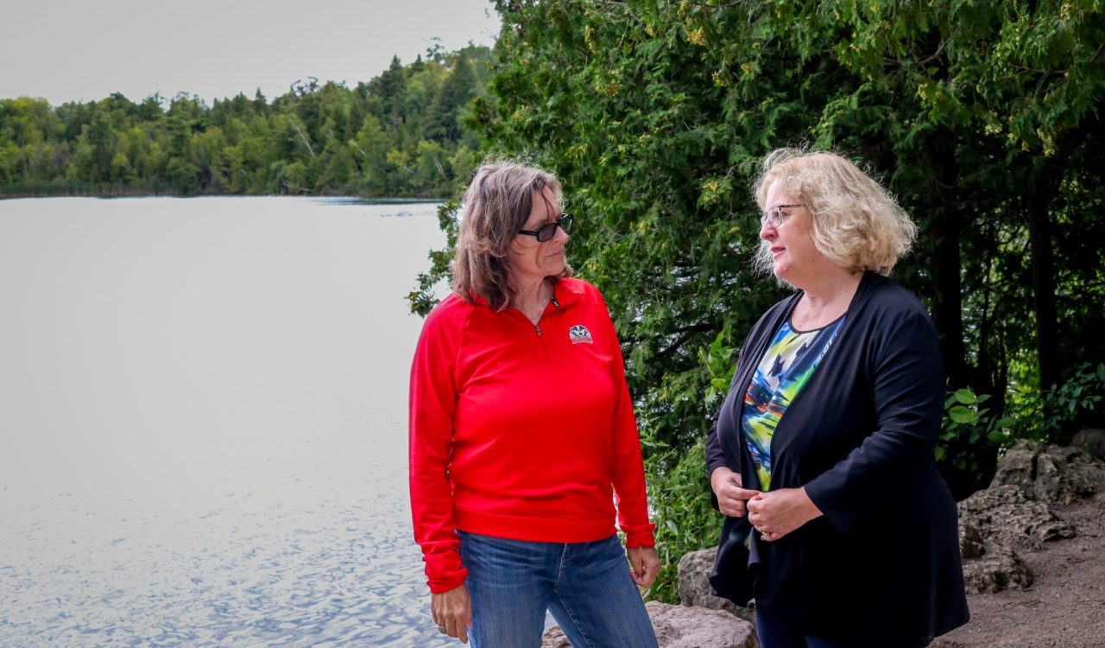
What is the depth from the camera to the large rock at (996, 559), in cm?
401.2
